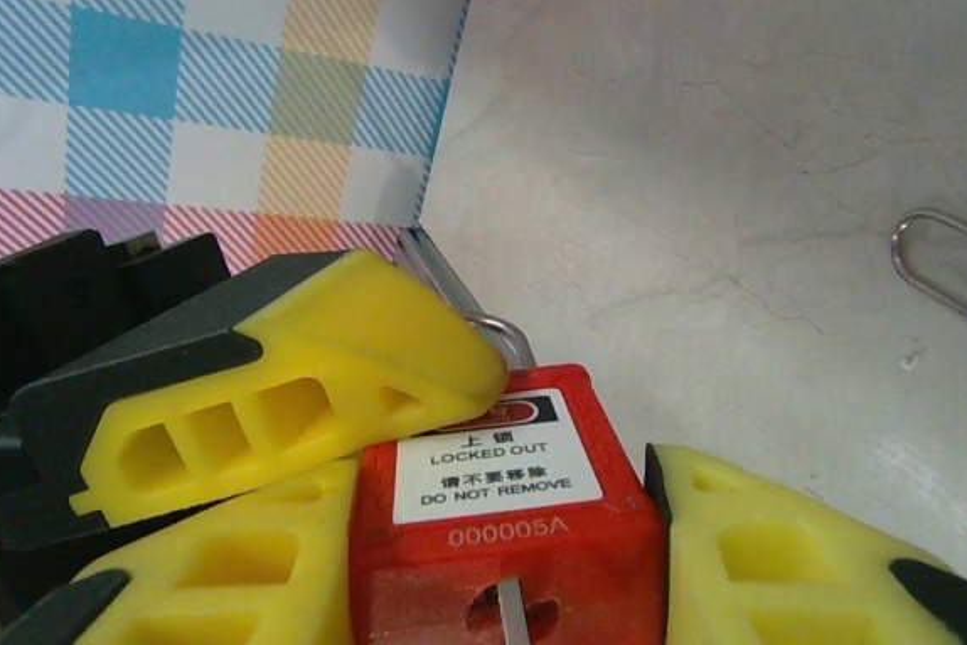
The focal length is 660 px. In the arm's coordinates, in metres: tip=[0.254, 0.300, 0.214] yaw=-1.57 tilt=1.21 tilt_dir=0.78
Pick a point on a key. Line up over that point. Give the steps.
Key: at (512, 615)
Spot straight below the gripper: (503, 492)
Gap right in the image ≈ 0.014 m
Gap up in the image ≈ -0.012 m
Image right, in the arm's axes = (cos(yaw), sin(yaw)) = (cos(-1.57), sin(-1.57)) = (0.001, -1.000)
Image up, in the arm's axes = (-sin(yaw), cos(yaw)) = (1.000, 0.001)
Move = gap right · image right + gap up · image up = 0.014 · (0.001, -1.000) + (-0.012) · (1.000, 0.001) = (-0.012, -0.014) m
New position = tip + move = (0.254, 0.300) + (-0.012, -0.014) = (0.242, 0.286) m
Distance to move = √((-0.012)² + (-0.014)²) = 0.018 m
Lined up before the move (within 0.02 m)? 0.018 < 0.02, so yes
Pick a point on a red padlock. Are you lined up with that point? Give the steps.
Red padlock: at (518, 554)
Spot straight below the gripper: (503, 492)
Gap right in the image ≈ 0.016 m
Gap up in the image ≈ -0.005 m
Image right, in the arm's axes = (cos(yaw), sin(yaw)) = (cos(-1.57), sin(-1.57)) = (0.001, -1.000)
Image up, in the arm's axes = (-sin(yaw), cos(yaw)) = (1.000, 0.001)
Move = gap right · image right + gap up · image up = 0.016 · (0.001, -1.000) + (-0.005) · (1.000, 0.001) = (-0.005, -0.016) m
New position = tip + move = (0.254, 0.300) + (-0.005, -0.016) = (0.249, 0.284) m
Distance to move = √((-0.005)² + (-0.016)²) = 0.017 m
Lined up (within 0.02 m)? 0.017 < 0.02, so yes
